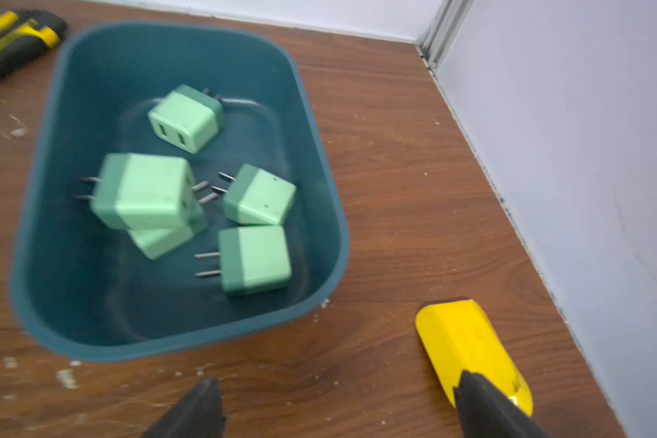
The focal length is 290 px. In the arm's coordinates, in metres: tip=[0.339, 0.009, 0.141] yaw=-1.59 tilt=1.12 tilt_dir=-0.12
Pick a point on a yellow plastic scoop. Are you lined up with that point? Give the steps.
Yellow plastic scoop: pixel (469, 350)
Where the gripper would land if it went straight down: (295, 427)
Gap right in the image ≈ 0.130 m
Gap up in the image ≈ 0.051 m
Image right, in the arm's axes = (cos(yaw), sin(yaw)) = (cos(-1.59), sin(-1.59)) = (-0.019, -1.000)
Image up, in the arm's axes = (-sin(yaw), cos(yaw)) = (1.000, -0.019)
Move = gap right * image right + gap up * image up = 0.130 * (-0.019, -1.000) + 0.051 * (1.000, -0.019) = (0.049, -0.131) m
Goal = tip + move = (0.339, 0.009) + (0.049, -0.131) = (0.388, -0.122) m
Length of the move = sqrt(0.049^2 + (-0.131)^2) = 0.140 m
Lined up (within 0.02 m)? 0.140 >= 0.02, so no
